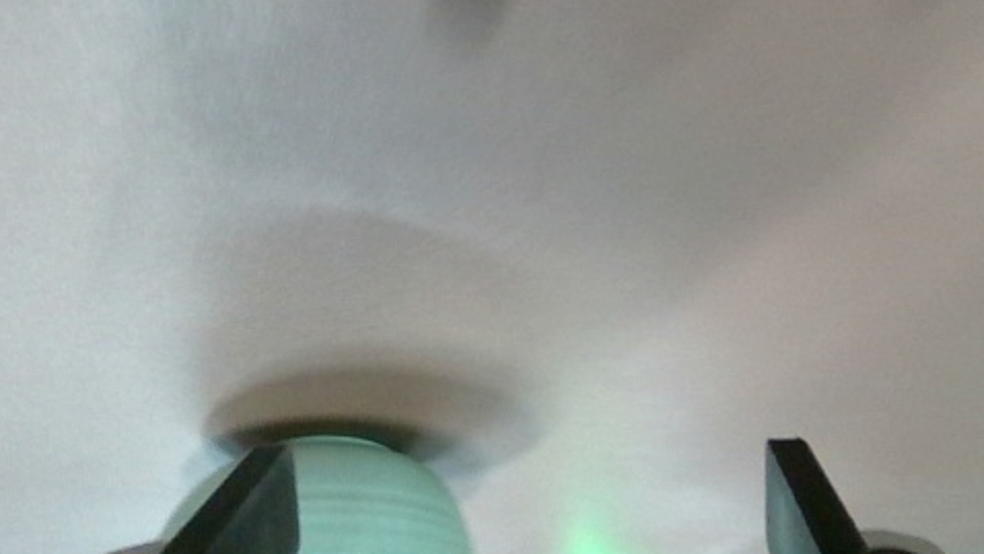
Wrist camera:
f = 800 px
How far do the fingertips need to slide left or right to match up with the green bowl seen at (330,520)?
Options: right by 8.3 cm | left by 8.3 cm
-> left by 8.3 cm
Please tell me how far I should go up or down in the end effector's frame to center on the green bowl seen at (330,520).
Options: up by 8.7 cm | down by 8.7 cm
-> down by 8.7 cm
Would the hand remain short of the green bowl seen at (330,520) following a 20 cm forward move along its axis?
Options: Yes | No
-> No
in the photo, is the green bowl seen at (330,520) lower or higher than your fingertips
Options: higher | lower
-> lower
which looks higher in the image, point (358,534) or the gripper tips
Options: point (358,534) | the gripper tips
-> the gripper tips
